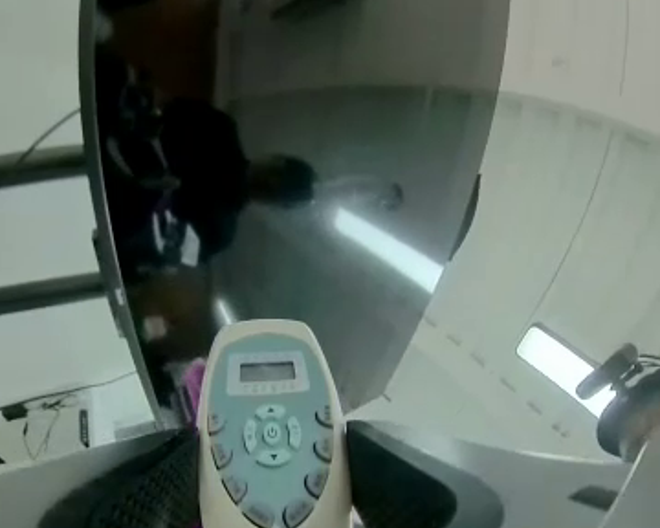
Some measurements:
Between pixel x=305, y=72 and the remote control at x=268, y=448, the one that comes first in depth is the remote control at x=268, y=448.
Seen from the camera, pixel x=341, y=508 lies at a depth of 3 in.
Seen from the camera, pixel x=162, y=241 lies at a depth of 10 in.
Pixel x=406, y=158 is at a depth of 17 in.
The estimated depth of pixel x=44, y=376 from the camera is 23 in.
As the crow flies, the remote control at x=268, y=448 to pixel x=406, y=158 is 17 in.
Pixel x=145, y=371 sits 12 in from the camera.
